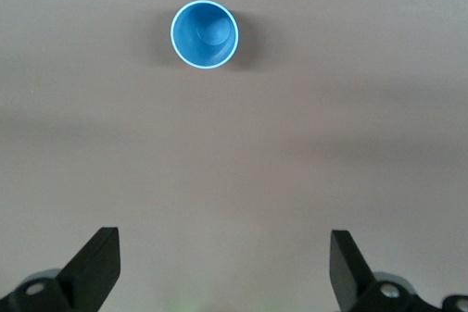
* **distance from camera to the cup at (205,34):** 51 centimetres
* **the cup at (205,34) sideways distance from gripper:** left by 5 centimetres
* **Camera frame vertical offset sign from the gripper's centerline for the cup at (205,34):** up
